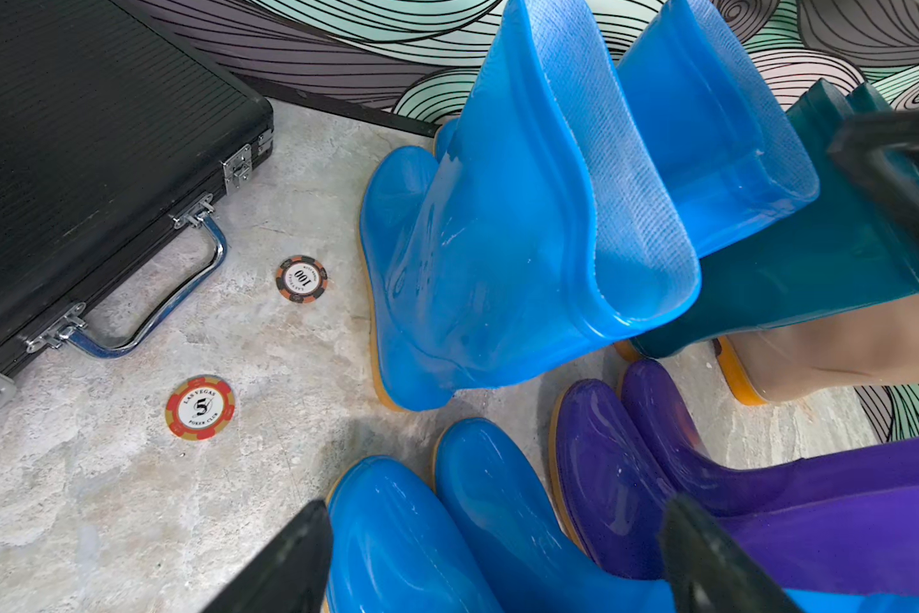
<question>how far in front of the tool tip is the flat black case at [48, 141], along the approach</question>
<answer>Approximately 21.4 cm.</answer>
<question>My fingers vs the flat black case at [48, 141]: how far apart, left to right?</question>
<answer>Left: 28.5 cm.</answer>
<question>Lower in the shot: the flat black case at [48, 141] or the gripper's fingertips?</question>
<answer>The gripper's fingertips.</answer>
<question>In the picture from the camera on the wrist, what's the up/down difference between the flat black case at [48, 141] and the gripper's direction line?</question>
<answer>Up: 3.2 cm.</answer>
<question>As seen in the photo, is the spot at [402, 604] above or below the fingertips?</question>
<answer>Below.</answer>
